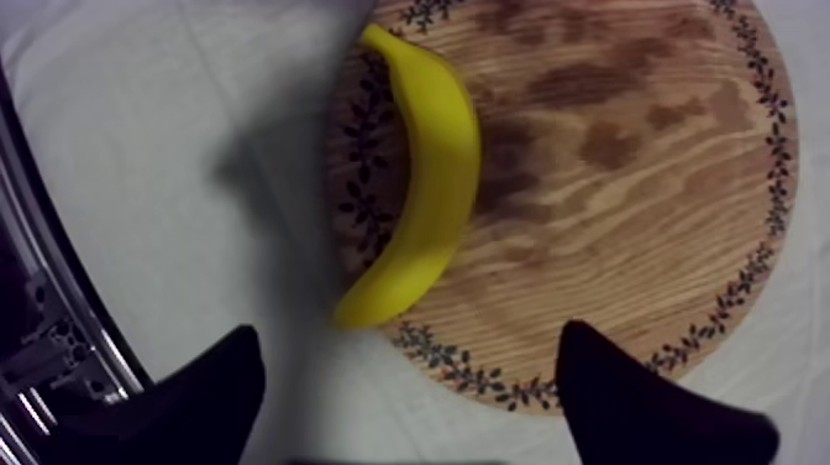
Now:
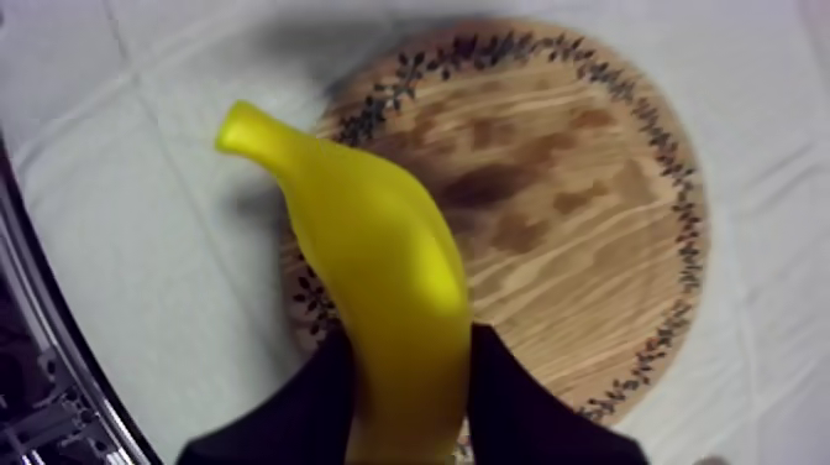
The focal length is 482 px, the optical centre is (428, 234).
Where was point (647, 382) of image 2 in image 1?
[723, 331]
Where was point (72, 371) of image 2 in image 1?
[64, 299]
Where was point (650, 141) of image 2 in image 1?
[748, 63]
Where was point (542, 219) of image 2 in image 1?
[634, 133]
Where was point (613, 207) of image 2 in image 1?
[708, 129]
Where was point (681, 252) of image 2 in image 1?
[770, 190]
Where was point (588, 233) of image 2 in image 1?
[681, 154]
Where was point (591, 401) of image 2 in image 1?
[665, 347]
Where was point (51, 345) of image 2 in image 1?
[40, 268]
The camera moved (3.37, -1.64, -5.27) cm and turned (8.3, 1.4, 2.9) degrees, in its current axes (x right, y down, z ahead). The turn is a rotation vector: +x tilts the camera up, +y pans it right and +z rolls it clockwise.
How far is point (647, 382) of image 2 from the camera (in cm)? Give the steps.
Match in image 1: (723, 331)
Lens distortion: too large to triangulate
Depth by eye ≈ 32.8 cm
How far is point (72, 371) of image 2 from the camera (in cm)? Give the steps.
Match in image 1: (64, 299)
Lens distortion: too large to triangulate
Depth by eye ≈ 28.2 cm
